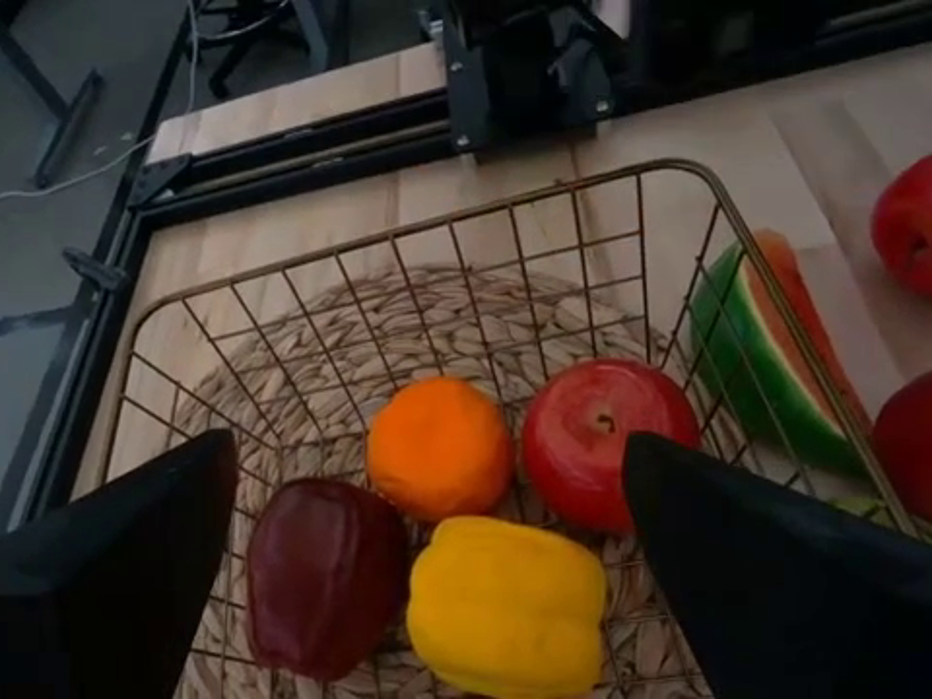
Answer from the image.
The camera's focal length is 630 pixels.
**Question:** If the picture were mirrored vertically, on which side of the yellow pepper at (507, 606) would the dark red fruit at (325, 575) show up, left or right?
**Answer:** left

**Question:** To push the yellow pepper at (507, 606) closer to the dark red fruit at (325, 575), which way in the camera image should the gripper shove it, left or right?
**Answer:** left

